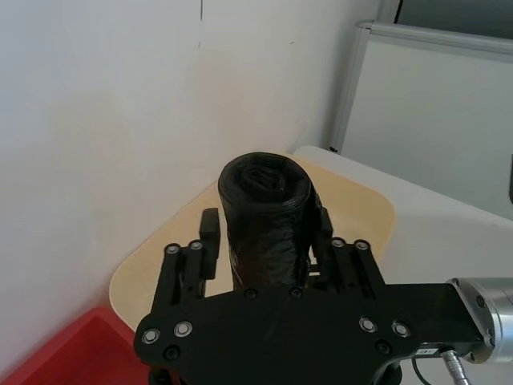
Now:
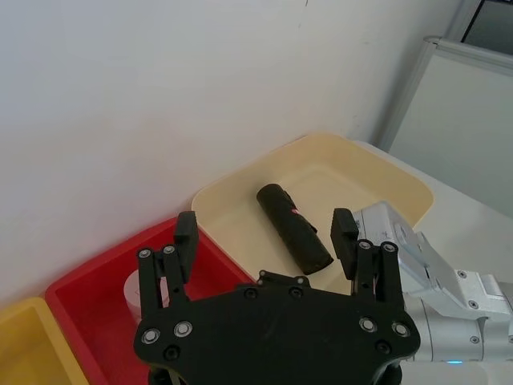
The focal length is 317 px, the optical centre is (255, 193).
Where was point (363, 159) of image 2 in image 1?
[313, 174]
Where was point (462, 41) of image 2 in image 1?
[395, 22]
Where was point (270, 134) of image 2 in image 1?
[198, 170]
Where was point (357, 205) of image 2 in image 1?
hidden
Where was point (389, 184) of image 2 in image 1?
[347, 199]
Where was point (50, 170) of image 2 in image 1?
out of view
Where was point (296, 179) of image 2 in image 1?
hidden
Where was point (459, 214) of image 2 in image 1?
[426, 214]
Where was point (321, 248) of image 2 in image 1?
hidden
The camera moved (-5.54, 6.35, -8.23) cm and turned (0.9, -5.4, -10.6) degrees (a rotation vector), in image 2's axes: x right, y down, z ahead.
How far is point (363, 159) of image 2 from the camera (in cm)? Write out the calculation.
Same point in image 1: (313, 174)
Lens distortion: small
Corrected for the turn = (313, 174) rotated by (-0.9, 5.4, 10.6) degrees = (346, 193)
Parallax in y = 193 - 159 = 34 px
Pixels from centre = 193 - 193 = 0 px
Depth = (focal length * move down - pixels from centre * move ahead) / parallax = (317 * 6.35 - 0 * (-8.23)) / 34 = (2012.95 - 0) / 34 = 2012.95 / 34 = 59.2 cm
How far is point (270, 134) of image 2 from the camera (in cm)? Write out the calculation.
Same point in image 1: (198, 170)
Lens distortion: small
Corrected for the turn = (198, 170) rotated by (-0.9, 5.4, 10.6) degrees = (233, 168)
Parallax in x = 233 - 270 = -37 px
Pixels from centre = 233 - 255 = -22 px
Depth = (focal length * move right - pixels from centre * move ahead) / parallax = (317 * (-5.54) - (-22) * (-8.23)) / (-37) = (-1756.18 - 181.06) / (-37) = -1937.24 / (-37) = 52.4 cm
